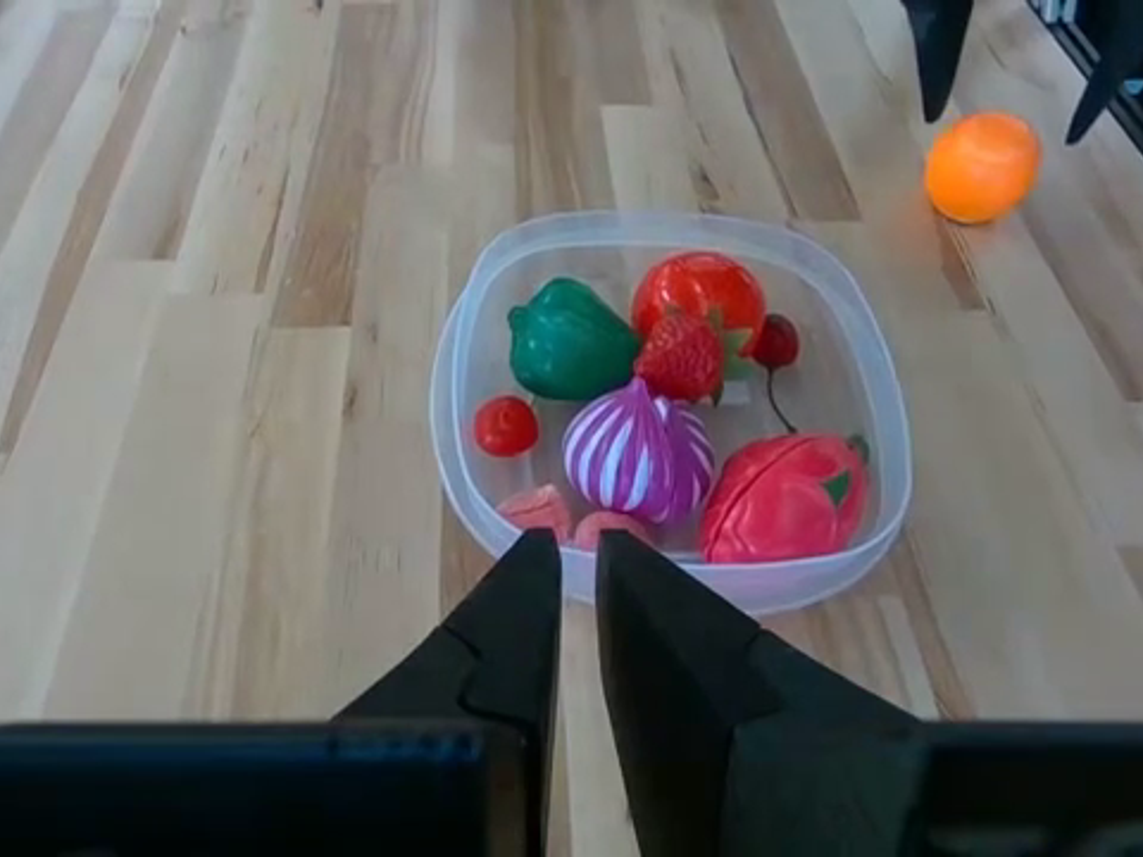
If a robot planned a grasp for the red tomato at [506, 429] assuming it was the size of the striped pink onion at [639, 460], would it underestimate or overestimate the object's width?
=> overestimate
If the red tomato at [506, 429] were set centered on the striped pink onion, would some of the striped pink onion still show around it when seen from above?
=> yes
